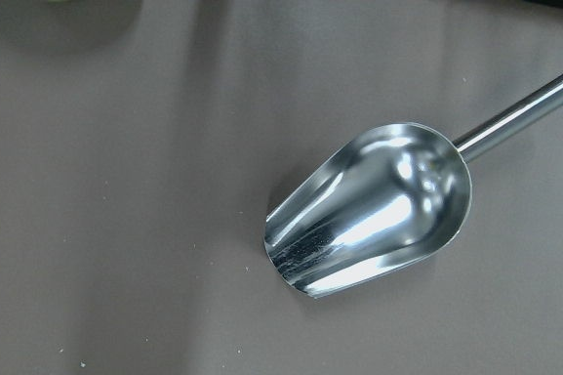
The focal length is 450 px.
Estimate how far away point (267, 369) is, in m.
0.344
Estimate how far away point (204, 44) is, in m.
0.351
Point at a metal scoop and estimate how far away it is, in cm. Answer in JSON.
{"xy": [385, 202], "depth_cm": 33.0}
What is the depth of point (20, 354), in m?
0.342
